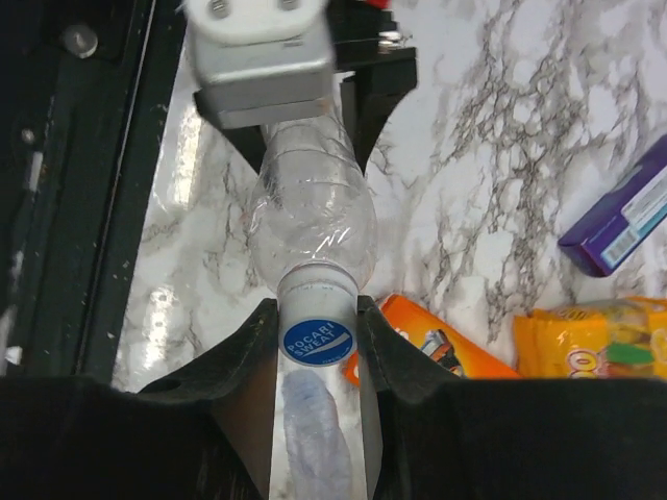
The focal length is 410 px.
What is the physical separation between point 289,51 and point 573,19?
18.87 inches

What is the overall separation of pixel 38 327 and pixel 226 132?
319mm

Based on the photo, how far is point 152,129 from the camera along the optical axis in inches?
15.55

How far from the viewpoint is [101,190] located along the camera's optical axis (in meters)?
0.391

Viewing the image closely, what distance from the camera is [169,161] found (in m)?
0.396

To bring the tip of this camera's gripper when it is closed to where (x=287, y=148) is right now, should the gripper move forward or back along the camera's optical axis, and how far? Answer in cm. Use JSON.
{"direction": "forward", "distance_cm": 4.1}

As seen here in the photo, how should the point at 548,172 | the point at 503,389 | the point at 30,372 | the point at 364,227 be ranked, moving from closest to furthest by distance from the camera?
the point at 503,389 → the point at 364,227 → the point at 30,372 → the point at 548,172

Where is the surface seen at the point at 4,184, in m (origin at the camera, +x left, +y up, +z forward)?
(0.306, 0.062, 0.373)

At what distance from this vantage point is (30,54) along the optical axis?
0.372 m

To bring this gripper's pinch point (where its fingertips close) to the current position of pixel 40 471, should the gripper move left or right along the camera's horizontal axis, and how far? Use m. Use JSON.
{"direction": "left", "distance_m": 0.016}

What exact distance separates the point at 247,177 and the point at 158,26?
16.8 cm

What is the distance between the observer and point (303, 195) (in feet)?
0.557

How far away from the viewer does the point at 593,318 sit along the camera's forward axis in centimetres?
39.5

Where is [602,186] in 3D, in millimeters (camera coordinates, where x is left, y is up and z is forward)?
(-304, 74, 462)

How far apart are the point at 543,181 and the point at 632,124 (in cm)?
13.0

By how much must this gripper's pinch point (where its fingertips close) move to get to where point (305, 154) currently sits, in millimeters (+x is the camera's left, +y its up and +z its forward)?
(8, 63, 35)

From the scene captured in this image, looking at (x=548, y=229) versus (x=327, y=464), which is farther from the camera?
(x=548, y=229)

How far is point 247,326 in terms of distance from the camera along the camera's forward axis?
0.373 ft

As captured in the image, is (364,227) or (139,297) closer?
(364,227)

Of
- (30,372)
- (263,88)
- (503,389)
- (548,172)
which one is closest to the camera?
(503,389)

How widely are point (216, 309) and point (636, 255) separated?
47.6 centimetres

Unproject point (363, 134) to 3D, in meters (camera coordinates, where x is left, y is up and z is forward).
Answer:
(-0.015, 0.065, 0.228)

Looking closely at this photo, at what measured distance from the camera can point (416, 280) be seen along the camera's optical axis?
435 mm

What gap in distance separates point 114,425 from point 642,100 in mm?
599

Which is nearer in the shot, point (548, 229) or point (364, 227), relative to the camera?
point (364, 227)

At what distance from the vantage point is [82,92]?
1.251 feet

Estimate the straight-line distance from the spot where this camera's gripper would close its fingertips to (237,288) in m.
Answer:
0.276
